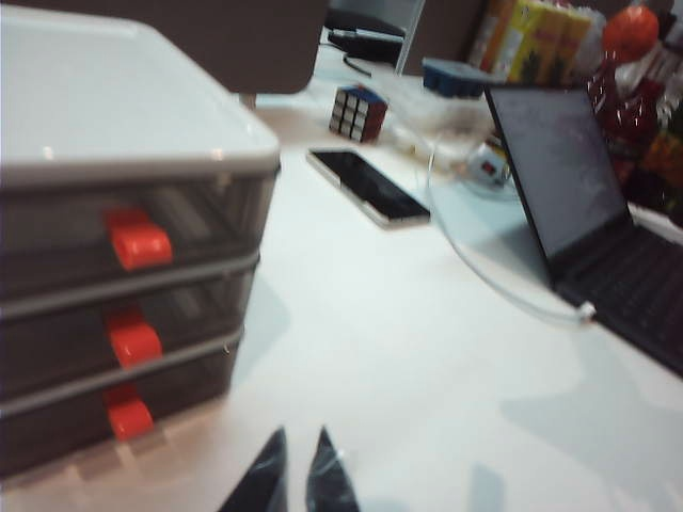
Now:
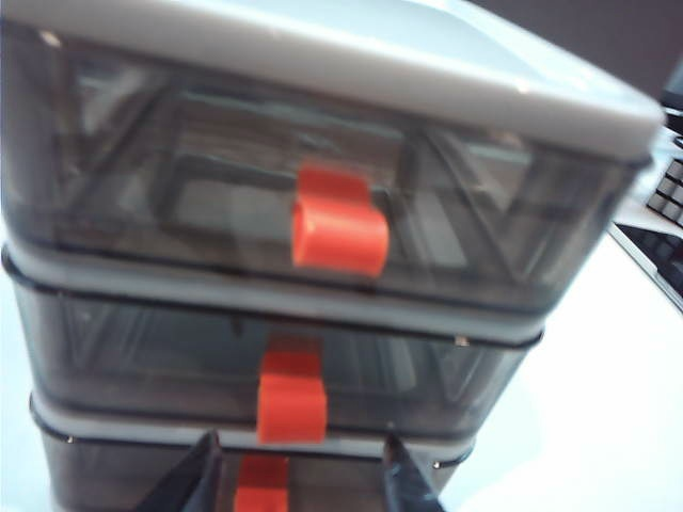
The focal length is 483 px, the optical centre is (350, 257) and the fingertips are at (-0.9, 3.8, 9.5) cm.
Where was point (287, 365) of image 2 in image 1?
[123, 323]
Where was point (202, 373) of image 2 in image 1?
[71, 348]
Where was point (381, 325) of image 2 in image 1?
[174, 283]
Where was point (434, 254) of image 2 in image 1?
[193, 233]
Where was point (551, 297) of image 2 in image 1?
[259, 237]
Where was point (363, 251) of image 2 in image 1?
[159, 250]
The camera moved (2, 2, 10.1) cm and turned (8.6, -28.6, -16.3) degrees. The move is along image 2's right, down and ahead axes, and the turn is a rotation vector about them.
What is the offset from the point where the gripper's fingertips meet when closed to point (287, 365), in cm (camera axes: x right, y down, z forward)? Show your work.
Same point in image 1: (123, 323)
Lens distortion: too large to triangulate
Depth ≈ 12.5 cm
Right of the camera = (x − centre x) × depth ÷ focal length = (287 − 350) × 12.5 ÷ 483 = -1.6 cm
Down from the camera = (y − centre y) × depth ÷ focal length = (365 − 257) × 12.5 ÷ 483 = 2.8 cm
From the fingertips = (right, down, depth) − fingertips = (-1.6, 2.8, 12.5) − (-0.9, 3.8, 9.5) = (-0.7, -1.0, 3.0) cm
Between the fingers? no
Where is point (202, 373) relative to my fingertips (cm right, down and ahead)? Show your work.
Same point in image 1: (71, 348)
Lens distortion: small
Without the rotation = (71, 348) rotated by (-8.6, 28.6, 16.3) degrees = (311, 365)
Disparity in x = 311 − 202 = 109 px
Pixels from centre = 311 − 350 = -39 px
Depth = (focal length × move right − pixels from centre × move ahead) ÷ disparity = (483 × 2 − (-39) × 10.1) ÷ 109 = (966 − (-393.9)) ÷ 109 = 1359.9 ÷ 109 = 12.5 cm
Right of the camera = (x − centre x) × depth ÷ focal length = (202 − 350) × 12.5 ÷ 483 = -3.8 cm
Down from the camera = (y − centre y) × depth ÷ focal length = (373 − 257) × 12.5 ÷ 483 = 3.0 cm
From the fingertips = (right, down, depth) − fingertips = (-3.8, 3.0, 12.5) − (-0.9, 3.8, 9.5) = (-2.9, -0.8, 3.0) cm
Between the fingers? no
